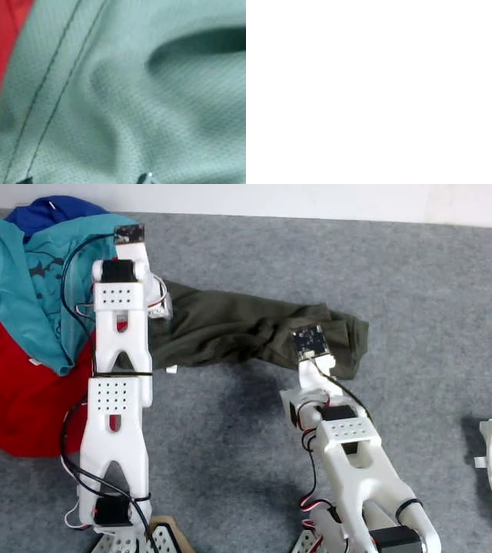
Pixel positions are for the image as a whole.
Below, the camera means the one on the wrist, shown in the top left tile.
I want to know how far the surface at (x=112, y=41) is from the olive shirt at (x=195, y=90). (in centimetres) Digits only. 3
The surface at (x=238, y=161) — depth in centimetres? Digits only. 15
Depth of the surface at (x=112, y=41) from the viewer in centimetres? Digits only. 14
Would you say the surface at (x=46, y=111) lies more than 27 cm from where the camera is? No
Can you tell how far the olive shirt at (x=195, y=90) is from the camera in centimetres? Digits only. 15
